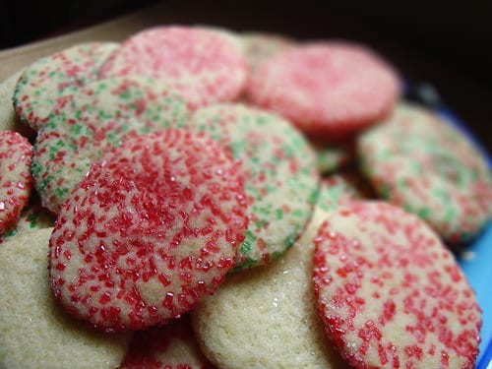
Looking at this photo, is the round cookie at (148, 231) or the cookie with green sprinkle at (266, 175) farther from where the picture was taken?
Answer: The cookie with green sprinkle
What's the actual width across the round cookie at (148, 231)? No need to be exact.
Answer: 6 centimeters
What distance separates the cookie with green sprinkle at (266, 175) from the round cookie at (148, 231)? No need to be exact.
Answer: 5 centimeters
